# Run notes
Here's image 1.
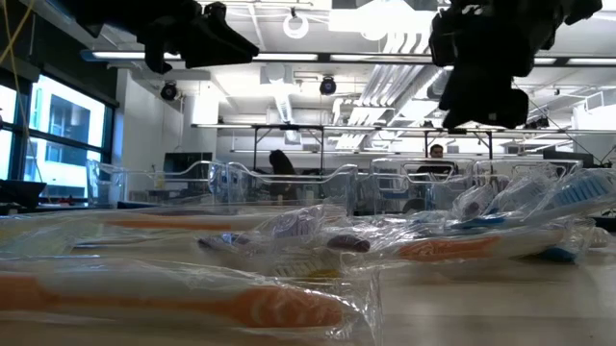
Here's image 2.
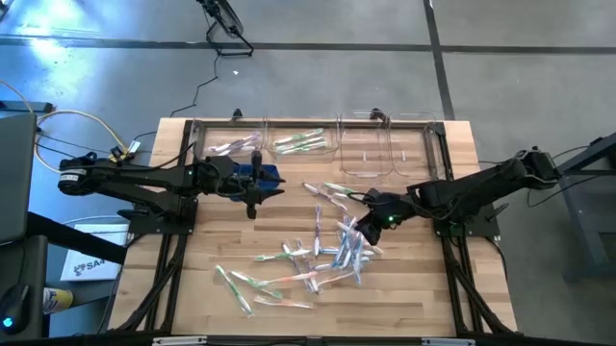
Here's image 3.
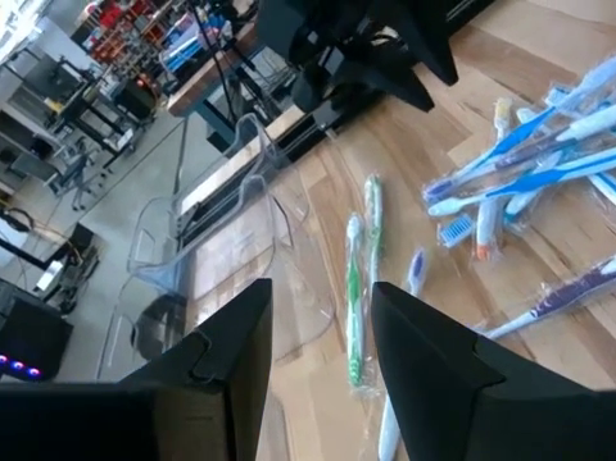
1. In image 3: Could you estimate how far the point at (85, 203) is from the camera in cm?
531.1 cm.
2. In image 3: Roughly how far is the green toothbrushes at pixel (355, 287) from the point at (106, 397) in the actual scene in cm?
Somewhere around 37.8 cm.
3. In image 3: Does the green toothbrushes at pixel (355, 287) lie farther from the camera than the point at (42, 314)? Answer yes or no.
No.
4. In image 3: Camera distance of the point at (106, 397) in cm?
It's about 3.3 cm away.
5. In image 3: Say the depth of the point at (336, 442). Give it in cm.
Maybe 33.2 cm.
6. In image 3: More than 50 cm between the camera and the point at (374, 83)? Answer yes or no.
No.
